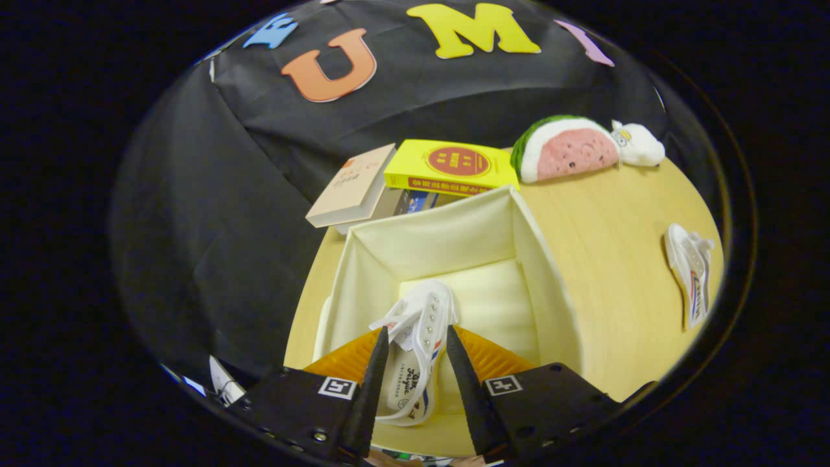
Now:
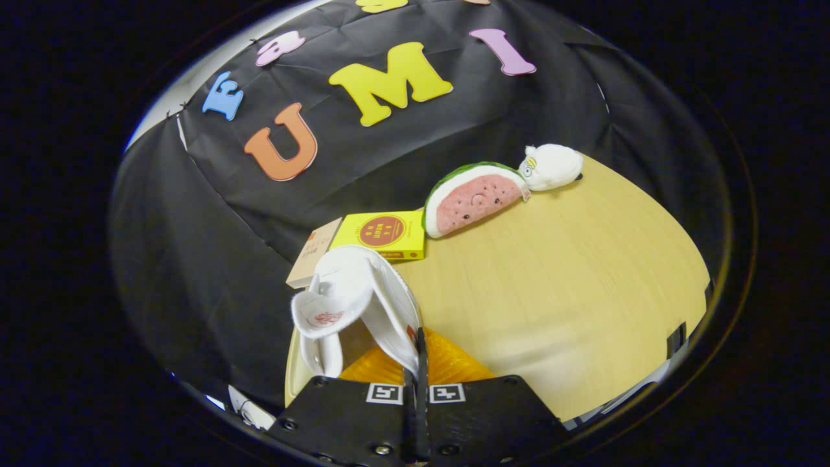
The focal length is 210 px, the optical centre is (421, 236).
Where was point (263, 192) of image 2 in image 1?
[293, 114]
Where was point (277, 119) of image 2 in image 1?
[332, 42]
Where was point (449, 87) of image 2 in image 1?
[536, 49]
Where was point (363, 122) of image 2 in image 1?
[439, 53]
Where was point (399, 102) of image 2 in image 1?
[483, 45]
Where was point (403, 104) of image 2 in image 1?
[488, 48]
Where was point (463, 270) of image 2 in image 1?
[569, 224]
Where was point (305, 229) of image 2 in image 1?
[335, 158]
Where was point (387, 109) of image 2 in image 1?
[469, 48]
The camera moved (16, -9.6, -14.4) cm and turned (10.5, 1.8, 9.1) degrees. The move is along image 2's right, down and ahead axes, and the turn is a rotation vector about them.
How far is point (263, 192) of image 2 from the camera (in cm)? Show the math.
Same point in image 1: (293, 114)
Lens distortion: too large to triangulate
Depth ≈ 73.8 cm
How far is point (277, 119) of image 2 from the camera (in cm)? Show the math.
Same point in image 1: (332, 42)
Lens distortion: too large to triangulate
Depth ≈ 54.8 cm
